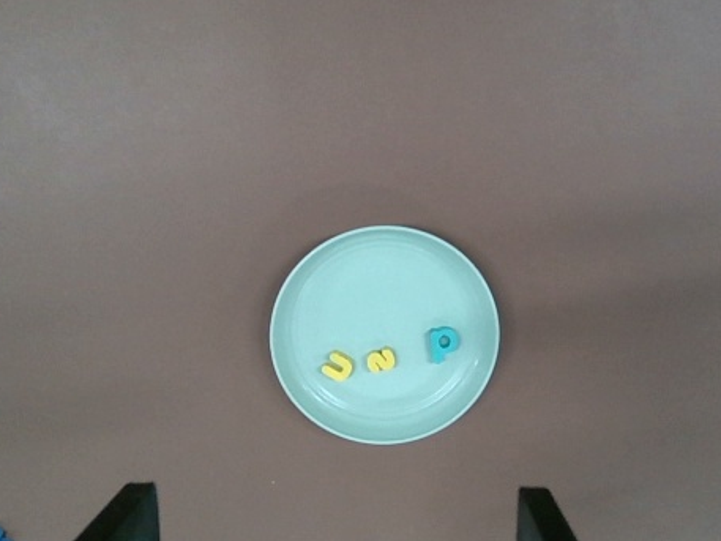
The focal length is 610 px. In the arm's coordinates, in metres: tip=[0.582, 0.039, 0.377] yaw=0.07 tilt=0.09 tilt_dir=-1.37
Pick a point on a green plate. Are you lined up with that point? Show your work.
Green plate: pixel (335, 278)
Going straight down, the gripper lands at: (361, 259)
Gap right in the image ≈ -0.023 m
Gap up in the image ≈ -0.016 m
Image right, in the arm's axes = (cos(yaw), sin(yaw)) = (cos(0.07), sin(0.07)) = (0.998, 0.070)
Image up, in the arm's axes = (-sin(yaw), cos(yaw)) = (-0.070, 0.998)
Move = gap right × image right + gap up × image up = -0.023 × (0.998, 0.070) + (-0.016) × (-0.070, 0.998) = (-0.022, -0.018) m
New position = tip + move = (0.582, 0.039) + (-0.022, -0.018) = (0.560, 0.021) m
Distance to move = √((-0.022)² + (-0.018)²) = 0.028 m
Lined up (within 0.02 m)? 0.028 ≥ 0.02, so no
